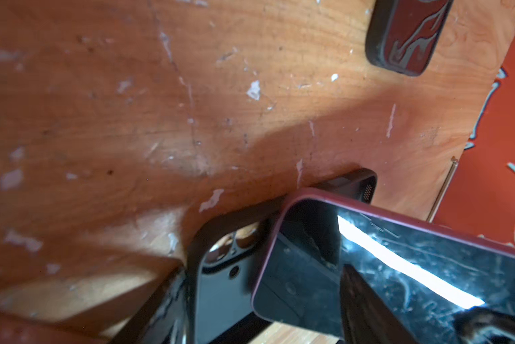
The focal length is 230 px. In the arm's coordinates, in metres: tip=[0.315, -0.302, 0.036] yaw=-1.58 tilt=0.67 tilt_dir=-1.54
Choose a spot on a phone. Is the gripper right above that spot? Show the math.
Phone: pixel (435, 272)
Spot straight below the gripper: (241, 260)
Offset right in the picture: about 0.067 m
Offset up in the picture: about -0.004 m
Picture right, in the arm's axes = (cos(yaw), sin(yaw)) = (cos(-1.58), sin(-1.58)) = (-0.009, -1.000)
Picture up, in the arm's axes = (-sin(yaw), cos(yaw)) = (1.000, -0.009)
Move = offset right * picture right + offset up * picture up = 0.067 * (-0.009, -1.000) + (-0.004) * (1.000, -0.009) = (-0.005, -0.067) m
Target = tip + move = (0.315, -0.302) + (-0.005, -0.067) = (0.310, -0.369) m
Distance to move = sqrt((-0.005)^2 + (-0.067)^2) = 0.067 m
Lined up (within 0.02 m)? 0.067 >= 0.02, so no
